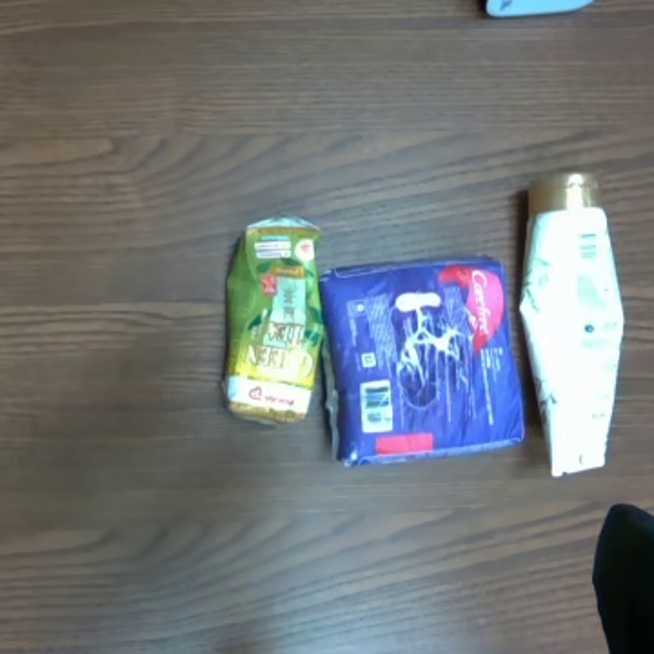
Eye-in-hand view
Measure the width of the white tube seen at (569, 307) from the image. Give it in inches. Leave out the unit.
2.6
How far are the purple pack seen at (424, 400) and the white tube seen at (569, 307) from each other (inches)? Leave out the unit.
5.2
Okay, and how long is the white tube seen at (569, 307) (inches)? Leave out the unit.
8.0
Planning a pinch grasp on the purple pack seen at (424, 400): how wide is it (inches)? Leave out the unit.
4.8
